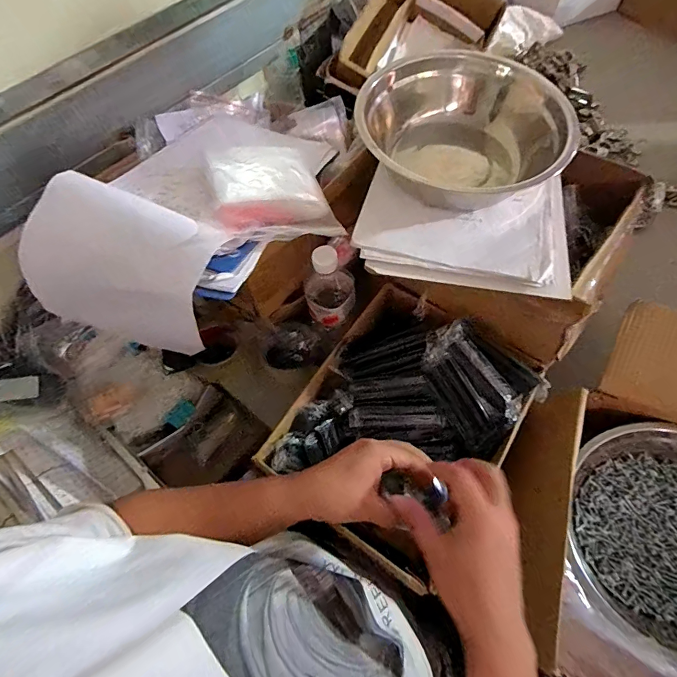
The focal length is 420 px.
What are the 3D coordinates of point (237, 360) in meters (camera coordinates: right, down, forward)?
(-0.155, 0.033, 0.658)

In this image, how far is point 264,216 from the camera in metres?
0.475

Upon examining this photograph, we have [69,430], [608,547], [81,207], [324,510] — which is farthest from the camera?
[69,430]

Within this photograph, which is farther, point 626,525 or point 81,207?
point 626,525

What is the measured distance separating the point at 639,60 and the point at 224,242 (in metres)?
1.250

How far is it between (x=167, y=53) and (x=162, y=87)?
0.044m

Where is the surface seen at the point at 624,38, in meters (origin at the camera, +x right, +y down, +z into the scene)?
(0.762, -0.797, 1.054)

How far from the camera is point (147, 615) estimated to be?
259 mm

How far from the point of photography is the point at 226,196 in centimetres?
45.9

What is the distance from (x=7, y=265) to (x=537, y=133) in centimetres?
69.4

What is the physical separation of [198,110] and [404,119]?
12.60 inches

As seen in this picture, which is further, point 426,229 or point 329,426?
point 329,426

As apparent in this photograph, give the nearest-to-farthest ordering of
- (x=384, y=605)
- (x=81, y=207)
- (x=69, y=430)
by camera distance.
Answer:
(x=384, y=605)
(x=81, y=207)
(x=69, y=430)

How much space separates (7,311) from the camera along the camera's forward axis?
61.2 cm

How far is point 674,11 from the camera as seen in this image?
104.2 cm

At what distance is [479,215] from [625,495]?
1.327 ft

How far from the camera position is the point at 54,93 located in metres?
0.495

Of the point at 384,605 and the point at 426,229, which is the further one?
the point at 426,229

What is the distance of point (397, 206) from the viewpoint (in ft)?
1.623

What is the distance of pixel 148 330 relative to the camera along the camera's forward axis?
0.522 m

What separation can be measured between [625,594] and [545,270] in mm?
397

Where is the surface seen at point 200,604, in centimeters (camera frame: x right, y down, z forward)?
(-8.8, 17.1, 27.9)

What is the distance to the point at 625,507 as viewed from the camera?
20.52 inches
